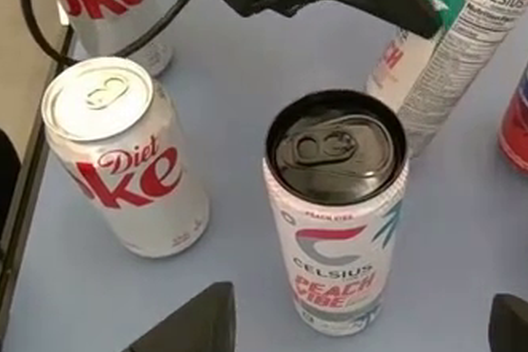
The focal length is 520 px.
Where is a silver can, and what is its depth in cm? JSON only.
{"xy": [114, 126], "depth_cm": 25.1}
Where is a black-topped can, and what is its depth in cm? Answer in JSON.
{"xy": [337, 164], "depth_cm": 19.4}
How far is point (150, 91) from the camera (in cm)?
26.1
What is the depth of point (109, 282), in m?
0.342
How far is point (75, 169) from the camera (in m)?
0.262
